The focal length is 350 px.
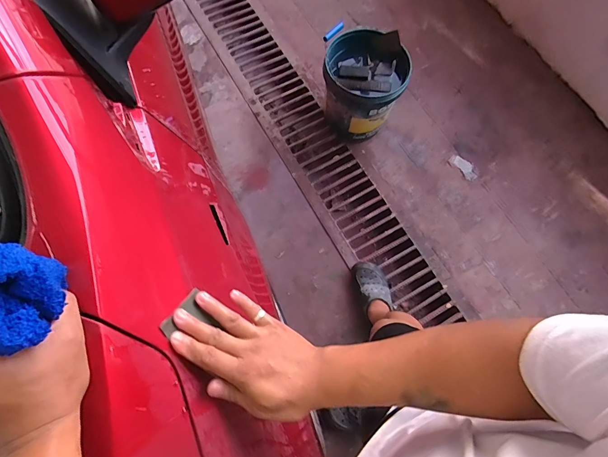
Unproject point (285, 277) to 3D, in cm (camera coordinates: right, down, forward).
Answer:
(-7.1, 18.9, 136.2)

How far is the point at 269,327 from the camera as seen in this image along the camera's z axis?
0.424m

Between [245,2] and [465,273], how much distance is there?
5.879 ft

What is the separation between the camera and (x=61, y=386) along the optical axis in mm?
272

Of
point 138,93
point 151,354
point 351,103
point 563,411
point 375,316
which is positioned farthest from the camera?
point 351,103

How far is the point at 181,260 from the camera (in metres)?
0.438

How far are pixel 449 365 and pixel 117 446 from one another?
318 mm

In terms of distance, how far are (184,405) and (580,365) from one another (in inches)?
14.16

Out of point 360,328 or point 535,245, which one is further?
point 535,245

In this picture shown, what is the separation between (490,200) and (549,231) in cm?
27.3

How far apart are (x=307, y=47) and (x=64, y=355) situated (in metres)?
1.834

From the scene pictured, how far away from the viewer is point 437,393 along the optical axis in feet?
1.125

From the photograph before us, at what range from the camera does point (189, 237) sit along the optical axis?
464 mm

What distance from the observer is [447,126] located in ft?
5.638

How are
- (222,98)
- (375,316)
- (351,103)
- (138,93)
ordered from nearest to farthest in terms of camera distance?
(138,93), (375,316), (351,103), (222,98)

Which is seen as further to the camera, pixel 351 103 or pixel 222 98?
pixel 222 98

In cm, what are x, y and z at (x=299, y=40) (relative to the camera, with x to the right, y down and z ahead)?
(-2.4, -96.9, 180.2)

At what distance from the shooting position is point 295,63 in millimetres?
1720

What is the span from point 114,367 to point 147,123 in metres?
0.330

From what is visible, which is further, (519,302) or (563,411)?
(519,302)

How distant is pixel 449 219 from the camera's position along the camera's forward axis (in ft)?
4.785

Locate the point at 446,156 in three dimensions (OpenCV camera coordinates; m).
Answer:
(0.649, -0.327, 1.588)

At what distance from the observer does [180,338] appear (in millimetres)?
380
